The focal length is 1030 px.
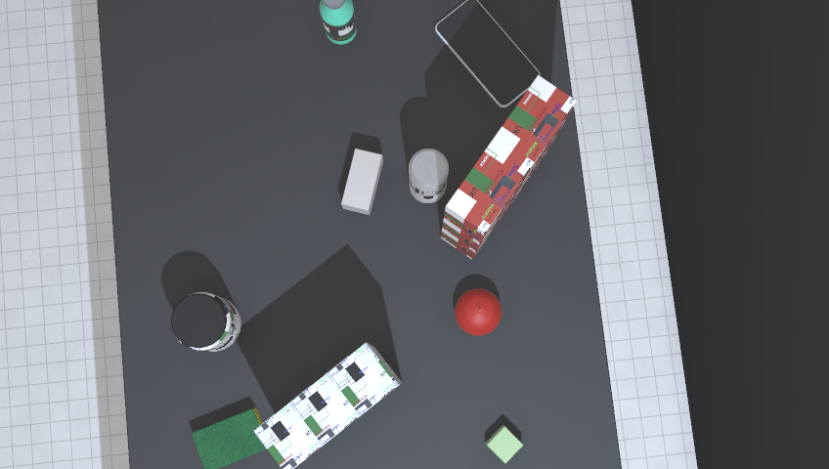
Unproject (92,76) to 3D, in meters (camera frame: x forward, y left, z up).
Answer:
(2.194, 0.688, 0.337)

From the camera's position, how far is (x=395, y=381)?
4.000 feet

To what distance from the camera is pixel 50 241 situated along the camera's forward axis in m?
2.147

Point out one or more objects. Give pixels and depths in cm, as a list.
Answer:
- can [428,175]: 134.9 cm
- jar [205,321]: 134.7 cm

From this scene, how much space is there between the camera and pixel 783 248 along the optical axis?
1.476 m

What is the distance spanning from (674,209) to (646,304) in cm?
21.3

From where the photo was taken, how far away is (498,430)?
56.21 inches

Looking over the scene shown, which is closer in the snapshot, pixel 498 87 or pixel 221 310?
pixel 221 310

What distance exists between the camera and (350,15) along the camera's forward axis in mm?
1421

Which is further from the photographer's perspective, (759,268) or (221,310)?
(759,268)

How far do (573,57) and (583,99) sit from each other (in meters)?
0.094

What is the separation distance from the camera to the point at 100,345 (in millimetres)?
2118

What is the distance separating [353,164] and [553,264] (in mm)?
318

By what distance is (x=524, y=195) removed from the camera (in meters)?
1.480

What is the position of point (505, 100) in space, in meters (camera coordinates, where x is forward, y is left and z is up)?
(1.491, -0.133, 0.195)

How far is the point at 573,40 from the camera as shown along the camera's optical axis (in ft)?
7.218

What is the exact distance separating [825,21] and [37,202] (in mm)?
1589

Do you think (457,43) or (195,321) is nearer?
(195,321)
